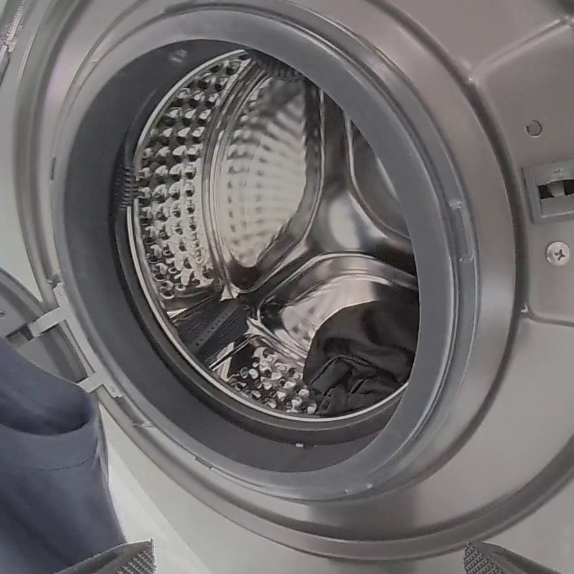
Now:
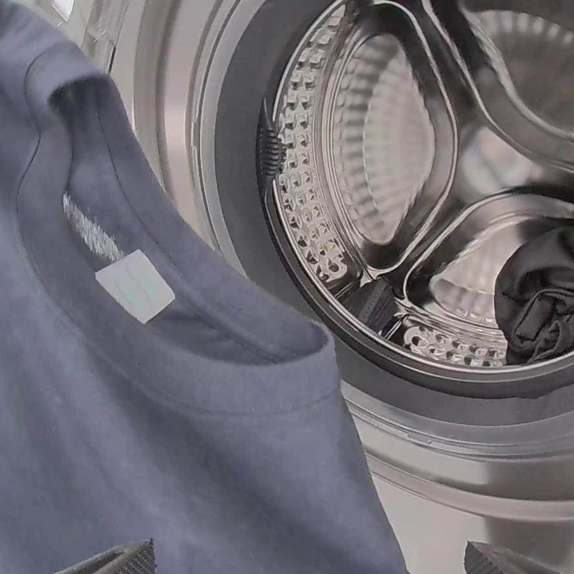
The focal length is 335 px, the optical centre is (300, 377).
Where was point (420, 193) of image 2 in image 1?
[283, 231]
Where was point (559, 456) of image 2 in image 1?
[306, 501]
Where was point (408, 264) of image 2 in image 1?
[265, 290]
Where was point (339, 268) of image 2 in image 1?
[201, 282]
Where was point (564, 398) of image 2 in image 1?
[318, 455]
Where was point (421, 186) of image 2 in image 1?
[284, 226]
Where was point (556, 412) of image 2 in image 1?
[302, 467]
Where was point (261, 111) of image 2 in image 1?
[121, 150]
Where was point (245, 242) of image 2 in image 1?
[86, 266]
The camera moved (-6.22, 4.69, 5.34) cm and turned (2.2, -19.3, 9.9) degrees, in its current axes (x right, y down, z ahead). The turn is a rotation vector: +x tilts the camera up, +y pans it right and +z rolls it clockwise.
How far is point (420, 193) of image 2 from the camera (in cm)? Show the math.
In image 1: (283, 231)
Lens distortion: too large to triangulate
Depth ≈ 39.1 cm
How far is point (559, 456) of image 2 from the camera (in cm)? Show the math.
In image 1: (306, 501)
Lens distortion: too large to triangulate
Depth ≈ 18.1 cm
